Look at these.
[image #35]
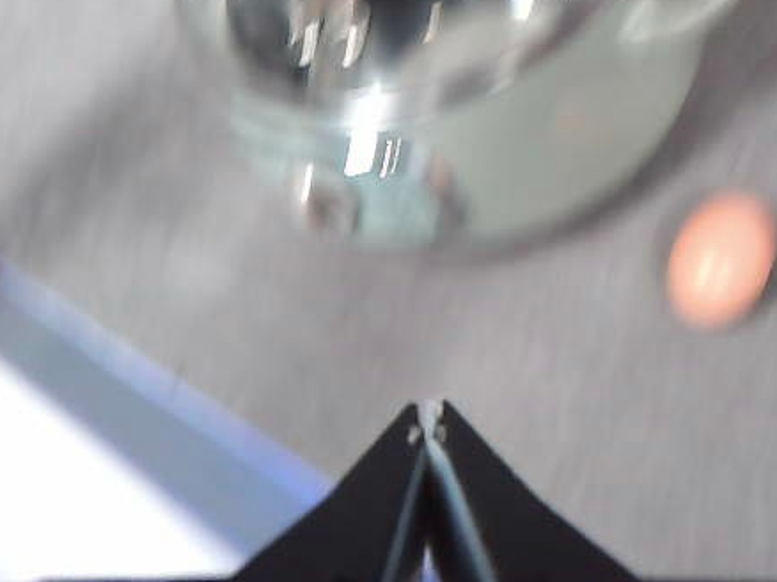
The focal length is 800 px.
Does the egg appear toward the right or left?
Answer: right
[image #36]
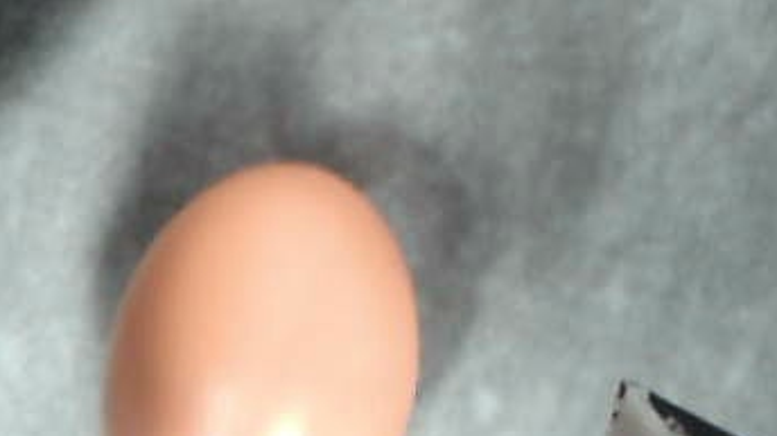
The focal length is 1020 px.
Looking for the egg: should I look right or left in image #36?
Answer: left
